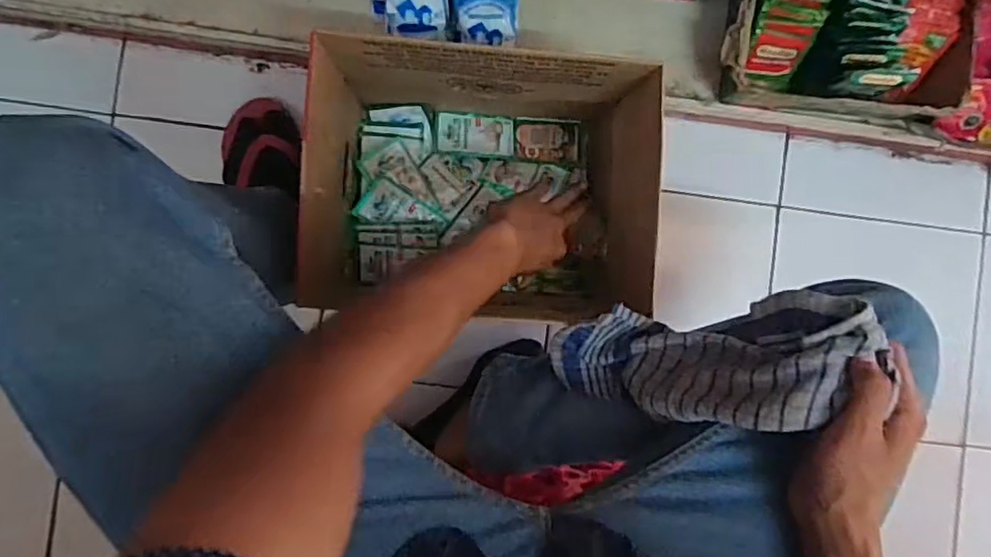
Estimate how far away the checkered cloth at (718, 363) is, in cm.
48.8
